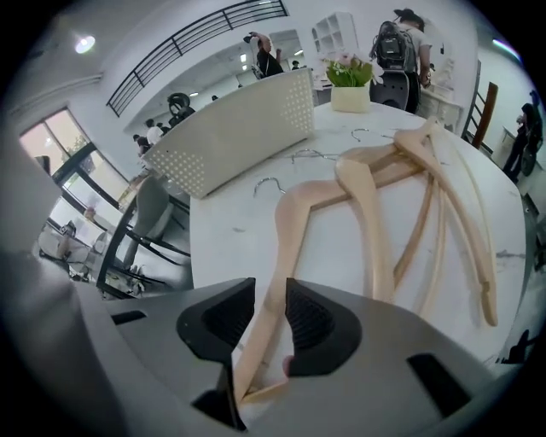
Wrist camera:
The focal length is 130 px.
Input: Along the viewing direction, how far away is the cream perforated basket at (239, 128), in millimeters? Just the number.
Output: 194
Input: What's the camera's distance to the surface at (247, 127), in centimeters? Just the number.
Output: 19.9
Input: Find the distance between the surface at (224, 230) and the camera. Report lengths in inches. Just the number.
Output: 7.7
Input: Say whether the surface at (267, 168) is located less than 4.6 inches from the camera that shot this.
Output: No.
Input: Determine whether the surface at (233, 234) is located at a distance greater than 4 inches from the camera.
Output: Yes.
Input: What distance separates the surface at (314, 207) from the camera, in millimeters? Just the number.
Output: 158
